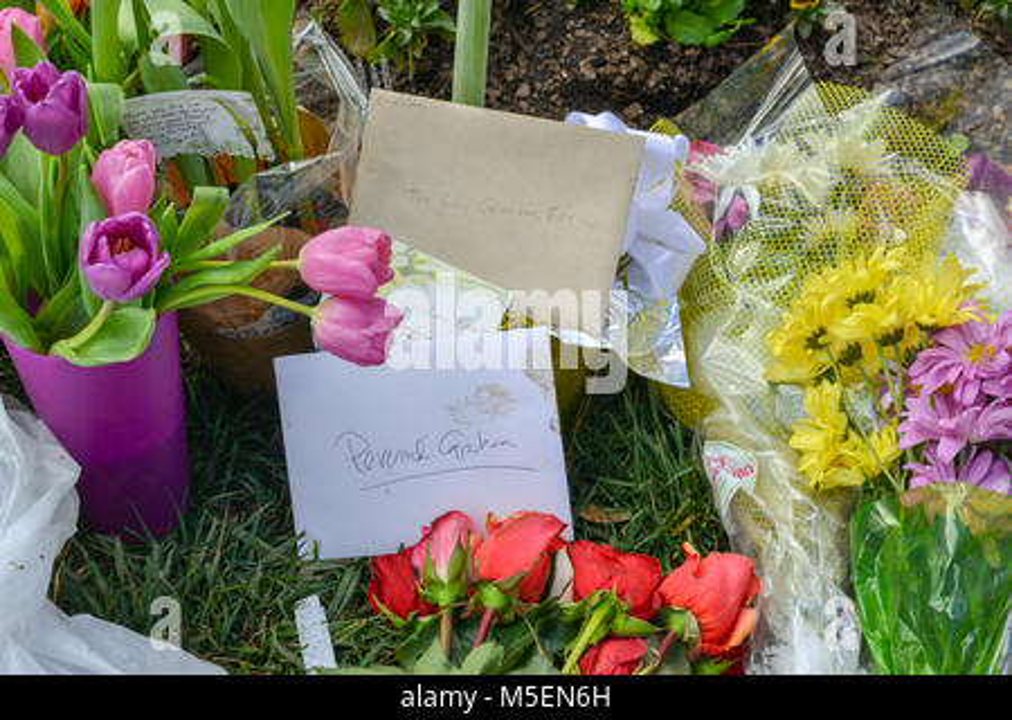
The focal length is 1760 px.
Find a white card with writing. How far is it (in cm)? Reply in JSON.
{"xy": [419, 444], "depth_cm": 114.1}
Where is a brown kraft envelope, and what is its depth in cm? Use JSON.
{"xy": [502, 199], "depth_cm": 114.1}
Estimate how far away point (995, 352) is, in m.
1.010
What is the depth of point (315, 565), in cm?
113.7
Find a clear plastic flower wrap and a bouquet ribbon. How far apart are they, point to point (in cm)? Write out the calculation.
Clear plastic flower wrap: pixel (747, 291), depth: about 114.5 cm
Bouquet ribbon: pixel (653, 212), depth: about 116.0 cm
Difference in the image plane: about 8.0 cm
Depth difference = 116.0 - 114.5 = 1.5 cm
Total distance = sqrt(difference in the image plane^2 + depth difference^2) = sqrt(8.0^2 + 1.5^2) = 8.1 cm
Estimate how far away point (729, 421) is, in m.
1.139
